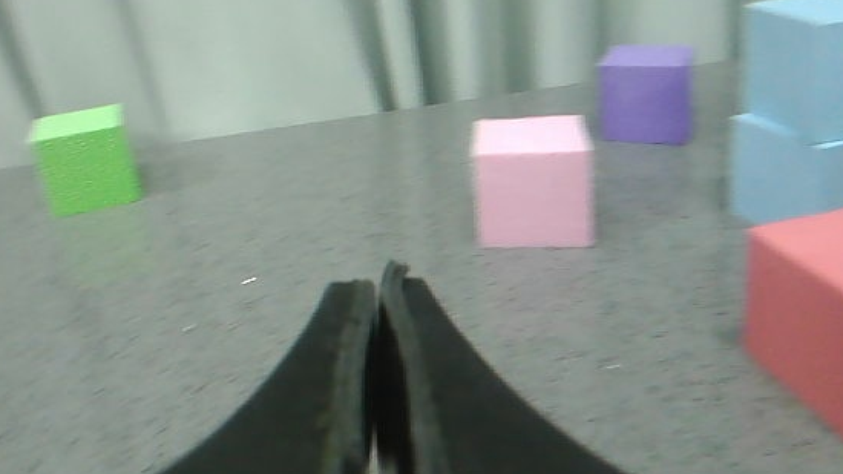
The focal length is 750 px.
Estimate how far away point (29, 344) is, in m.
0.396
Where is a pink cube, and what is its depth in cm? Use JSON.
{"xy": [532, 161], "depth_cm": 41.2}
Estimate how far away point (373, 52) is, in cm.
70.7
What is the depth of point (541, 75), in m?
0.733
